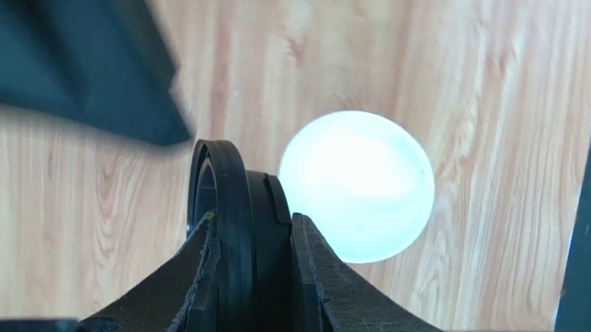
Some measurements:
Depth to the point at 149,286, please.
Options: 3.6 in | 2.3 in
3.6 in
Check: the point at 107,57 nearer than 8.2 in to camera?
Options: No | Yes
Yes
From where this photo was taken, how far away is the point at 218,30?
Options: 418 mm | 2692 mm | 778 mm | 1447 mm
418 mm
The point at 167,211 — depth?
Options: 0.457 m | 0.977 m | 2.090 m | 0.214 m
0.457 m
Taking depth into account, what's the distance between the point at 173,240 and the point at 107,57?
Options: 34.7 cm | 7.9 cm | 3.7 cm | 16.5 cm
34.7 cm
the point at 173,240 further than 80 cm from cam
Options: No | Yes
No
